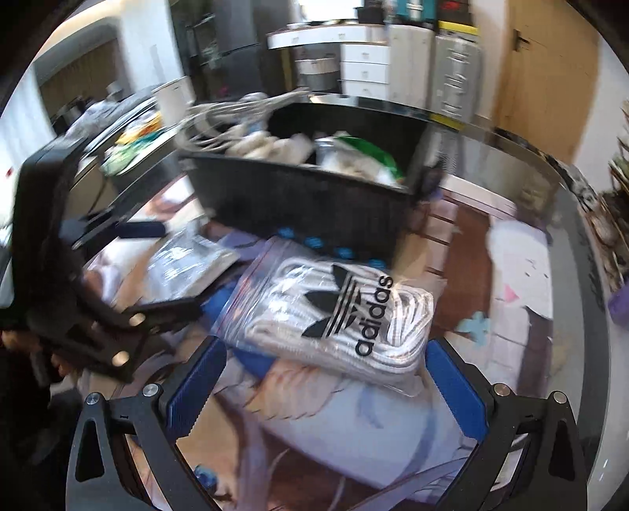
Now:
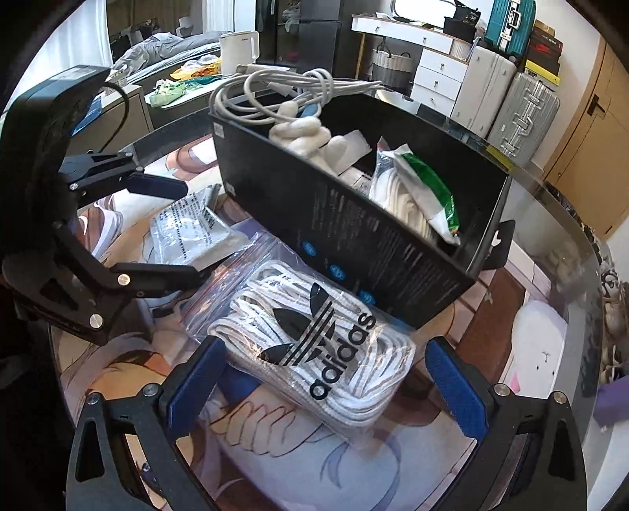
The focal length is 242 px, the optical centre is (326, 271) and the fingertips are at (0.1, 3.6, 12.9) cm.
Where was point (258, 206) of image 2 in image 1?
[240, 217]
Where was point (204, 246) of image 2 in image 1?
[202, 268]
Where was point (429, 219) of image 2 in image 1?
[375, 179]
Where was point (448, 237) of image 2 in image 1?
[396, 186]
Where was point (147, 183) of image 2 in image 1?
[135, 228]
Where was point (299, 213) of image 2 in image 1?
[279, 209]
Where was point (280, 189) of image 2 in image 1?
[255, 195]
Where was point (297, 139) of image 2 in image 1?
[253, 151]
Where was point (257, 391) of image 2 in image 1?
[278, 361]
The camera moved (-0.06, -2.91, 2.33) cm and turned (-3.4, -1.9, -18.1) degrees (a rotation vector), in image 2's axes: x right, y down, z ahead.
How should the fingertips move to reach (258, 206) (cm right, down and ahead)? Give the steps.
Match in image 1: (240, 217)
Lens distortion: too large to triangulate
Depth by eye ≈ 15.1 cm
Right of the camera ≈ -4.4 cm
Down from the camera ≈ -4.3 cm
From the fingertips = (right, down, depth) - fingertips = (-4.4, -4.3, 15.1) - (0.1, 3.6, 12.9) = (-4.5, -7.9, 2.2) cm
Is that point where the fingertips would close? no
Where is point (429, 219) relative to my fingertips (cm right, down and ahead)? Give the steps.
Match in image 1: (375, 179)
Lens distortion: small
Without the rotation = (375, 179) rotated by (3.4, 1.9, 18.1) degrees = (414, 183)
Shift in y = 183 - 219 = -36 px
Pixels from centre = 183 - 271 = -88 px
Depth = (focal length · move down - pixels from centre · move ahead) / shift = (242 · (-2.91) - (-88) · 2.33) / (-36) = (-704.22 - (-205.04)) / (-36) = -499.18 / (-36) = 13.9 cm
Right of the camera ≈ 6.4 cm
Down from the camera ≈ -3.3 cm
From the fingertips = (right, down, depth) - fingertips = (6.4, -3.3, 13.9) - (0.1, 3.6, 12.9) = (6.3, -6.9, 1.0) cm
Is that point where the fingertips would close? no
